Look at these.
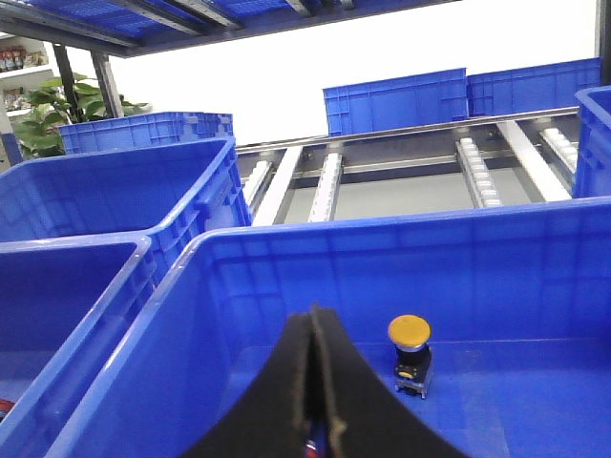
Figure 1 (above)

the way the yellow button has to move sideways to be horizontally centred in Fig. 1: left.
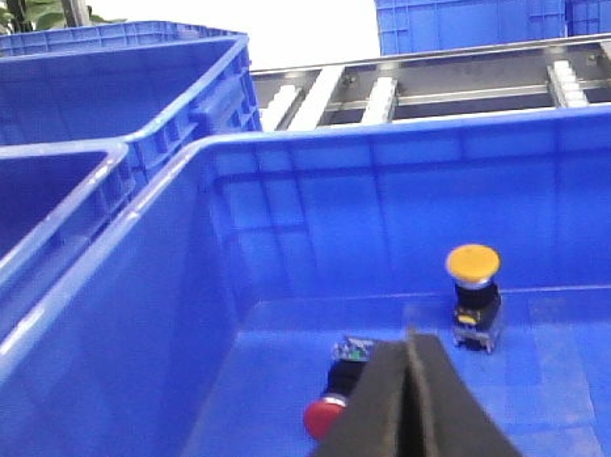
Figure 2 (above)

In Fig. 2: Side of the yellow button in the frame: right.
